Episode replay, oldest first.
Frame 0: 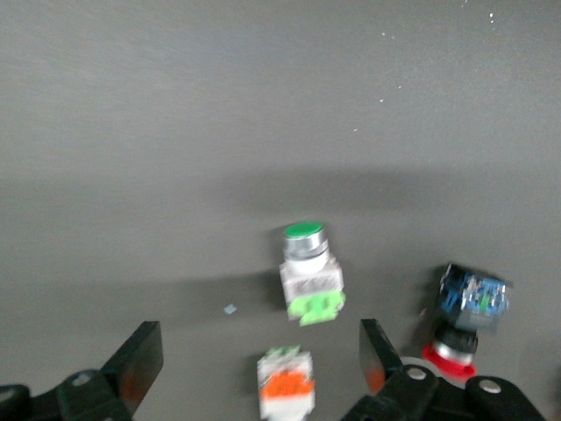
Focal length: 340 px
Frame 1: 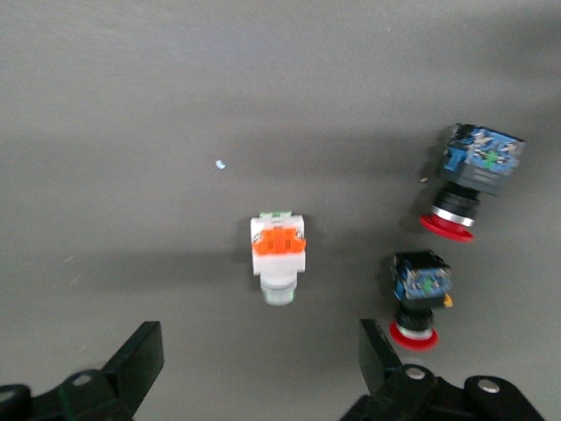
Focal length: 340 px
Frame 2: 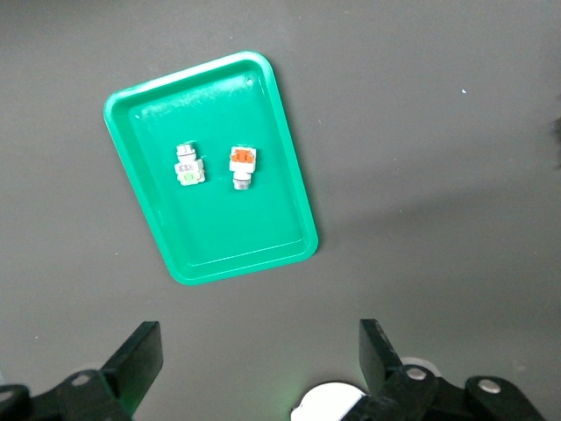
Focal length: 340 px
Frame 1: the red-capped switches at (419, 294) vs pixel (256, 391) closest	the red-capped switches at (419, 294)
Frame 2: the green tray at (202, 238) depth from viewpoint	59.1 cm
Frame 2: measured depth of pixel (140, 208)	58.0 cm
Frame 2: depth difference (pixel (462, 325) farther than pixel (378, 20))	15.1 cm
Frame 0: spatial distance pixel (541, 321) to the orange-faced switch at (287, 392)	21.8 cm
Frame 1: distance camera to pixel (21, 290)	25.8 cm
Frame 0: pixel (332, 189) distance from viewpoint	23.5 cm
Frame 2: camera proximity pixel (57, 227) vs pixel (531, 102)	pixel (531, 102)
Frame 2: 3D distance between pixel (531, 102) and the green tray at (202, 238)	55.2 cm
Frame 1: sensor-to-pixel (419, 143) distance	24.1 cm
